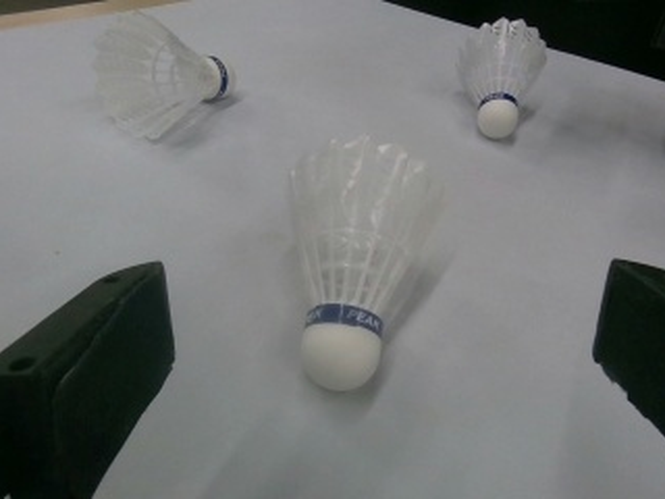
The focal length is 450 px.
In the actual world, point (109, 129) is how far from point (377, 223)? -> 18.6 cm
Depth to point (333, 319), please. -> 14.2 cm
how far point (333, 319) from point (568, 412) -> 9.1 cm
What is the distance between point (424, 437) and point (555, 161), measured point to point? -> 22.4 cm
Estimate depth: point (377, 223). -> 15.6 cm
What depth would a depth sensor at the camera report for point (424, 437)? -> 14.4 cm
camera to point (555, 161) distance pls -> 29.4 cm
